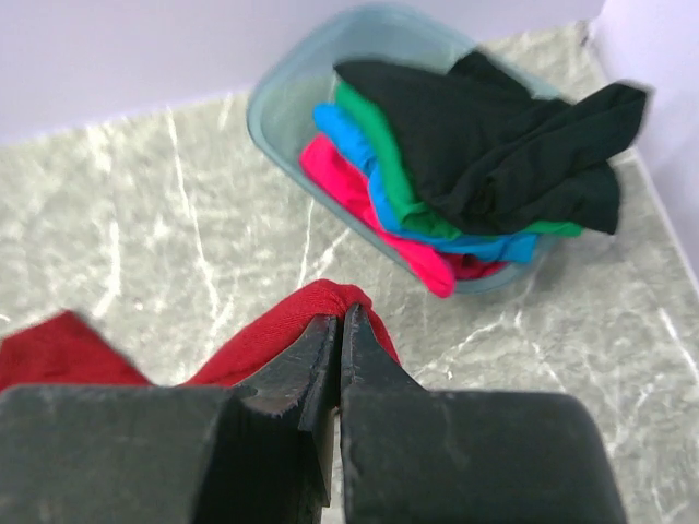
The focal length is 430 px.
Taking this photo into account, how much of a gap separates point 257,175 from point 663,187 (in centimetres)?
47.6

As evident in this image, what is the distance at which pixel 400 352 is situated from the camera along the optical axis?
1.465 feet

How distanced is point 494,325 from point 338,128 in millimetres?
259

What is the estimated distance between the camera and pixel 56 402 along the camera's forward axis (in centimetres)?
3.3

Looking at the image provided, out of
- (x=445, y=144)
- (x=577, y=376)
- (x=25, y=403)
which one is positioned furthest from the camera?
(x=577, y=376)

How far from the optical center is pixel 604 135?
366 millimetres

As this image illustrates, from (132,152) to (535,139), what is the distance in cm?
51.7

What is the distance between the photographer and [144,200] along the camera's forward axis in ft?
1.829

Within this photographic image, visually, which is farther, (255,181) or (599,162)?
(255,181)

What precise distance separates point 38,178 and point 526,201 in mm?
638

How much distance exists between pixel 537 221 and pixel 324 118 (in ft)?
0.787

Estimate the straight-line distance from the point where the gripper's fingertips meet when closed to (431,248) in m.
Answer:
0.226

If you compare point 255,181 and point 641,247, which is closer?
point 641,247

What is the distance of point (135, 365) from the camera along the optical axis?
1.572 feet

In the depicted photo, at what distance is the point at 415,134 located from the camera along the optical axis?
360 mm

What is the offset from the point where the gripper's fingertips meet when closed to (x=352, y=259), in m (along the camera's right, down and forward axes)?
(-0.001, -0.019, 0.341)

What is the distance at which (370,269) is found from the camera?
1.587ft

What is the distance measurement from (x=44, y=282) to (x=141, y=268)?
13.1 cm

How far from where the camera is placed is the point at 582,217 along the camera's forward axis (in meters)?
0.368

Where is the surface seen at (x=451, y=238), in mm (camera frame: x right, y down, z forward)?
(79, -18, 365)

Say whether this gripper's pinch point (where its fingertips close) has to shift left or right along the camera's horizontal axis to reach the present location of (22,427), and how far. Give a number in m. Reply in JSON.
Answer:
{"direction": "left", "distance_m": 0.020}

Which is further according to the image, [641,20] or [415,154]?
[641,20]

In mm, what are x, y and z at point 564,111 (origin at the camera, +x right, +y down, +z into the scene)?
(179, -129, 370)

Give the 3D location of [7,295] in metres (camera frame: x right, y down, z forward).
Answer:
(-0.442, 0.044, 0.533)

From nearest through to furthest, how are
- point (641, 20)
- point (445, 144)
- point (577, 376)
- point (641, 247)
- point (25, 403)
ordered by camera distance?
point (25, 403) → point (445, 144) → point (577, 376) → point (641, 247) → point (641, 20)

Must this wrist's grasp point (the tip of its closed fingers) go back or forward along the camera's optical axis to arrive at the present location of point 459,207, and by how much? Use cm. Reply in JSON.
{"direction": "forward", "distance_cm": 18.2}

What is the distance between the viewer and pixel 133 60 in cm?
54.0
